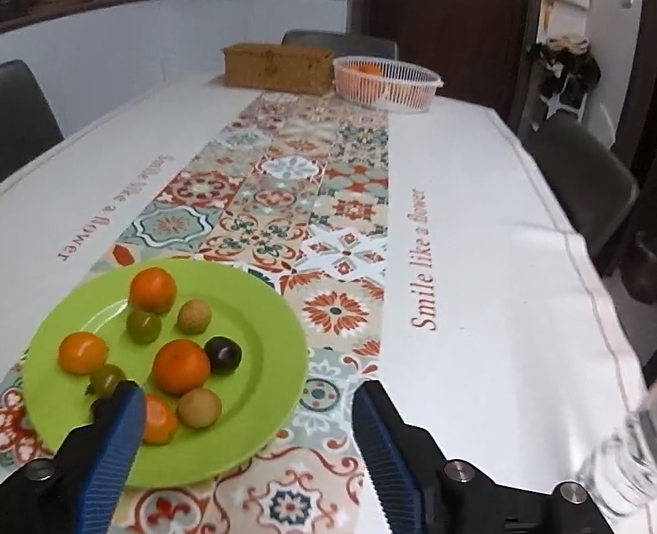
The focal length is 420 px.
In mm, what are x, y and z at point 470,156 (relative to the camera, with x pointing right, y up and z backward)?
(270, 203, -736)

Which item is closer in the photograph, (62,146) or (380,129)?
(62,146)

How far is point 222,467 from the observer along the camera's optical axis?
0.747 feet

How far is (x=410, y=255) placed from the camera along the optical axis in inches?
18.26

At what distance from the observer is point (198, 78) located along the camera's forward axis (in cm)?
102.8

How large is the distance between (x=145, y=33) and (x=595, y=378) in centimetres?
199.7

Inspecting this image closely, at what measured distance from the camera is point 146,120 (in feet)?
2.432

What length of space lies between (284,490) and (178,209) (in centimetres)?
36.3

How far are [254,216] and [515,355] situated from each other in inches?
12.85

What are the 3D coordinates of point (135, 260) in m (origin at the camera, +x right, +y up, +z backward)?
(-0.199, 0.007, -0.403)

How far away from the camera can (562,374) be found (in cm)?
34.7

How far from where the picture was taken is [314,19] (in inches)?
65.65

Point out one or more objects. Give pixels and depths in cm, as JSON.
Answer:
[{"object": "green plate", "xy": [274, 351], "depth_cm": 31.3}, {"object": "white slotted basket", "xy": [387, 82], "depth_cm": 87.3}, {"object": "wicker box", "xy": [278, 68], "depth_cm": 91.8}]

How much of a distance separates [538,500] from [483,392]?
0.876 ft

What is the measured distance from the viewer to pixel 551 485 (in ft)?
0.847

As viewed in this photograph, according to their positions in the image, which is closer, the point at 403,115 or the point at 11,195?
the point at 11,195

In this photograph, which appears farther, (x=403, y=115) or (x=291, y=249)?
(x=403, y=115)

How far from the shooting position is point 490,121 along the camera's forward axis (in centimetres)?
96.3
